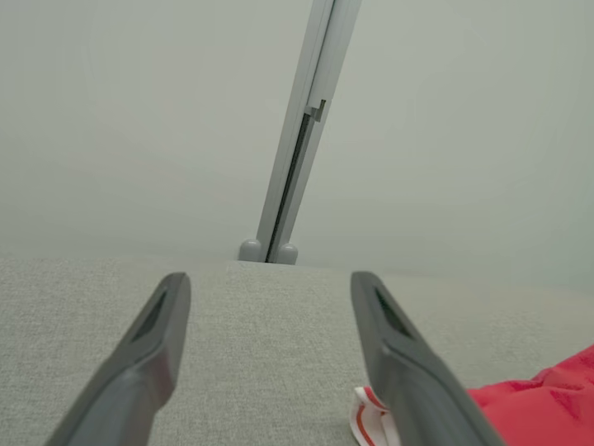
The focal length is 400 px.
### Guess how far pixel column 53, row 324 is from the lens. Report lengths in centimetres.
24.8 cm

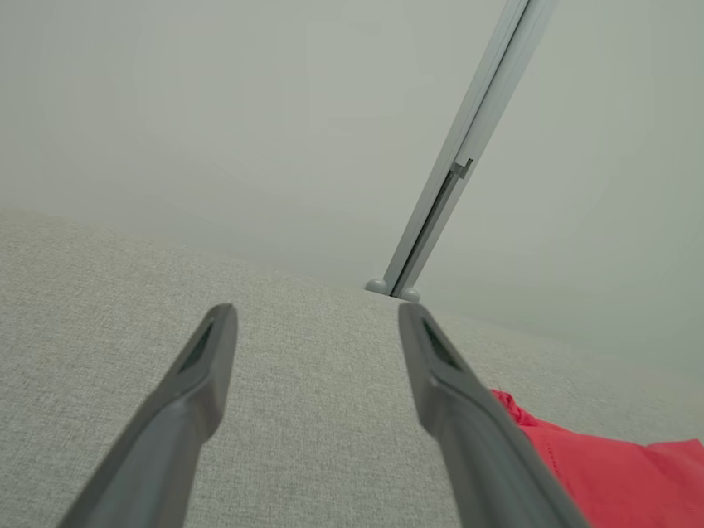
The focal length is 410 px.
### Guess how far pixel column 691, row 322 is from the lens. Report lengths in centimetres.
93.0 cm

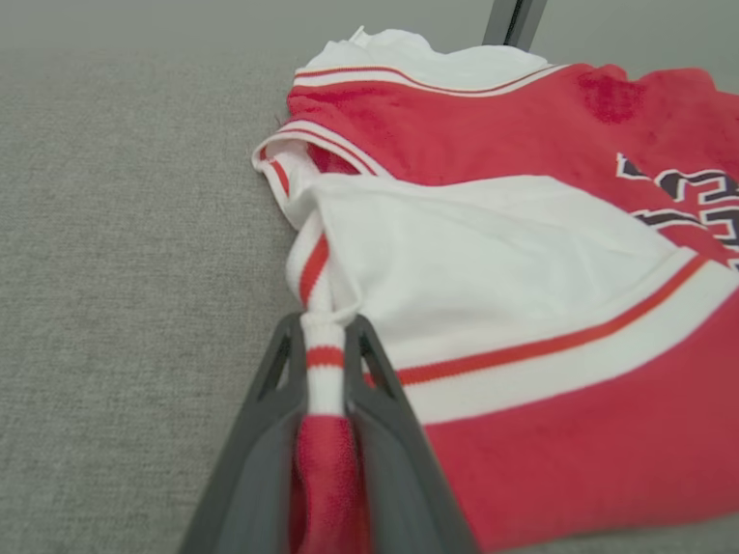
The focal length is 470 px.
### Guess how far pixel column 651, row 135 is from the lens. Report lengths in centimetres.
23.2 cm

